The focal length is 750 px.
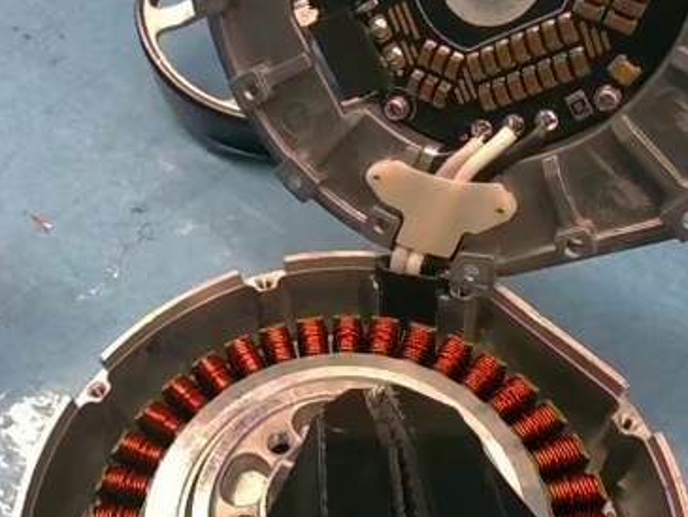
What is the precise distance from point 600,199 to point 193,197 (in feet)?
0.366

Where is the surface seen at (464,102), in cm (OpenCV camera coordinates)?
(2.0, -2.6, 12.8)

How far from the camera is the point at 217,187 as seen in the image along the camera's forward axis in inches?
7.82

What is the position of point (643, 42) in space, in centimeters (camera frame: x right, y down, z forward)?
(4.3, -3.1, 11.2)

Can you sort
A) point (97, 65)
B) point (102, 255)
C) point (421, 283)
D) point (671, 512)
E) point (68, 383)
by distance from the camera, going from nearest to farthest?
point (671, 512)
point (421, 283)
point (68, 383)
point (102, 255)
point (97, 65)

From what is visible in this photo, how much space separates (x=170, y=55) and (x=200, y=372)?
5.35 inches

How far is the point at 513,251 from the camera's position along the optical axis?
130 mm

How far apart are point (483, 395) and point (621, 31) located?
0.060 metres

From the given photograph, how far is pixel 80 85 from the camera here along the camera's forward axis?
0.756 ft

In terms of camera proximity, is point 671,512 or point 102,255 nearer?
point 671,512

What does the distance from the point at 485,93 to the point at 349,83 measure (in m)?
0.024

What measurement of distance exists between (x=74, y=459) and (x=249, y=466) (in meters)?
0.029

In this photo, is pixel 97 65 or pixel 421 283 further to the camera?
pixel 97 65

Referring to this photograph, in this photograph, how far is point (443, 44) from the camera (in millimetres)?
126

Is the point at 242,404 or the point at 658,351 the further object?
the point at 658,351

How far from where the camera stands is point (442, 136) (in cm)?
13.2

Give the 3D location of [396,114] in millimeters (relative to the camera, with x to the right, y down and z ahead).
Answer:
(9, -25, 133)

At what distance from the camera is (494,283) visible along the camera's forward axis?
0.433 feet

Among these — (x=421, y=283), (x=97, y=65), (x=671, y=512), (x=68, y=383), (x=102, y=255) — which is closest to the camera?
(x=671, y=512)

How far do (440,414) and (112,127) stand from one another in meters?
0.161

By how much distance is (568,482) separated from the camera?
0.120 m

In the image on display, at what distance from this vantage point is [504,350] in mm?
134

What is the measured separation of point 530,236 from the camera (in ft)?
0.418
